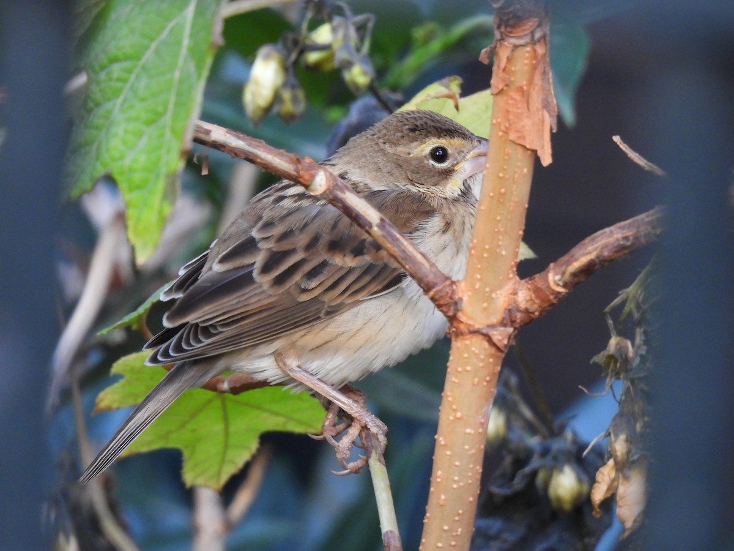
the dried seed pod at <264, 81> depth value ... 36 centimeters.
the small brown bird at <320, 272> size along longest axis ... 14 centimeters.
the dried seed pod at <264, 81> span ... 2 centimeters.
